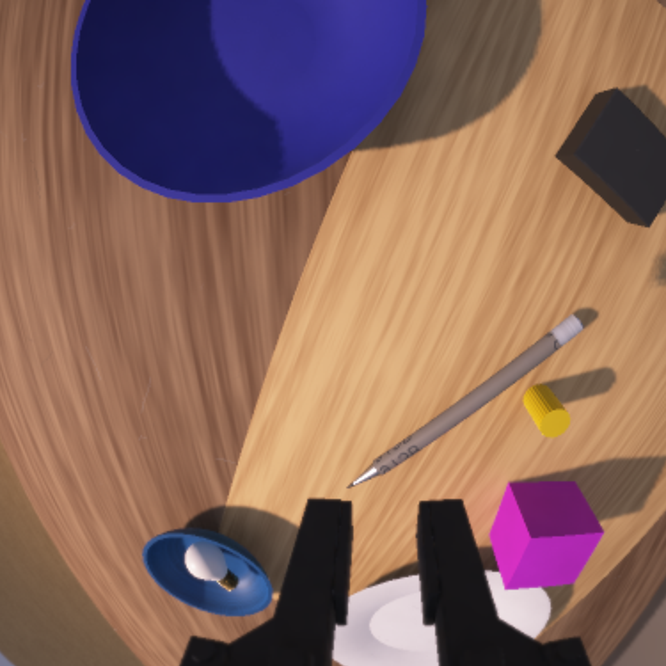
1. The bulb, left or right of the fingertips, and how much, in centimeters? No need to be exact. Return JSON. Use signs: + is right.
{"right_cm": -10}
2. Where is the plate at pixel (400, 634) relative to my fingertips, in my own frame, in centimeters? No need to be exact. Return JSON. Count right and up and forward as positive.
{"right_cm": 1, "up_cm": -25, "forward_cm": 10}
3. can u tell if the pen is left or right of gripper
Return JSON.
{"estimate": "right"}
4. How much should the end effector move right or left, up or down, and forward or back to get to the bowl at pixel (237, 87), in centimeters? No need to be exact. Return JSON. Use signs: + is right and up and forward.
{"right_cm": -6, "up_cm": 12, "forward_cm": 10}
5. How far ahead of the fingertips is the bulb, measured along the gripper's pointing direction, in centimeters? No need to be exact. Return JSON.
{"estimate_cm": 8}
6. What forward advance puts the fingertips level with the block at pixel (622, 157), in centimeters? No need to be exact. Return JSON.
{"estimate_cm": 9}
